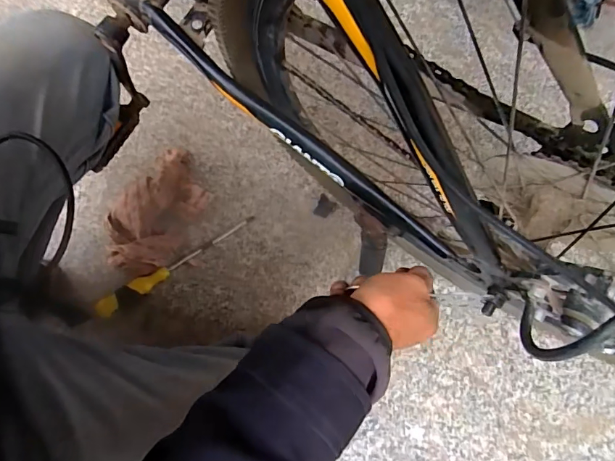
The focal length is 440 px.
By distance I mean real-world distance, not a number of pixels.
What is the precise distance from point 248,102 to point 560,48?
245mm

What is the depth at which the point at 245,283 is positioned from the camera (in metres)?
0.649

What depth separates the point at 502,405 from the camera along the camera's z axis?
0.604 m

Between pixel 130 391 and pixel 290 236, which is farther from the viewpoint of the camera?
pixel 290 236

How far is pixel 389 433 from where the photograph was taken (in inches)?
23.13

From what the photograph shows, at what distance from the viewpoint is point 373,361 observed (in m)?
0.295

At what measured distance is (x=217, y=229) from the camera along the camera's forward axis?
670 millimetres

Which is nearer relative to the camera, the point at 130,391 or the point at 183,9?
the point at 130,391

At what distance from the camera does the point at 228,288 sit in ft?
2.116

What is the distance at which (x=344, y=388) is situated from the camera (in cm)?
28.6

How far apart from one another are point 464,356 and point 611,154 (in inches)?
14.09

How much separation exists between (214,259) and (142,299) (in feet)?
0.376

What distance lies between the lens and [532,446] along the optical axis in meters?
0.579

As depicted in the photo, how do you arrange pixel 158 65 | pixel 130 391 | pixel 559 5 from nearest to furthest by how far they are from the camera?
1. pixel 559 5
2. pixel 130 391
3. pixel 158 65

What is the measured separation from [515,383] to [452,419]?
0.103 metres

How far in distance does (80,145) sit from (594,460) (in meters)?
0.739

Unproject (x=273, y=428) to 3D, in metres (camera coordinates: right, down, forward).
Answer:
(-0.021, 0.121, 0.270)

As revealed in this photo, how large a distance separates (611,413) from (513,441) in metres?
0.140

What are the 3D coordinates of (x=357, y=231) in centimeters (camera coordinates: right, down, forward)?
(7.7, 0.2, 67.3)

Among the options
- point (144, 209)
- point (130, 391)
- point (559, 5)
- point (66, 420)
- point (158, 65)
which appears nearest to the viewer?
point (559, 5)

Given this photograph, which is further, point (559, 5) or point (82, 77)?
point (82, 77)

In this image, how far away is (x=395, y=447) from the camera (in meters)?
0.586

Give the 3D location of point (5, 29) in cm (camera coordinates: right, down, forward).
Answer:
(-30.2, -20.1, 44.0)
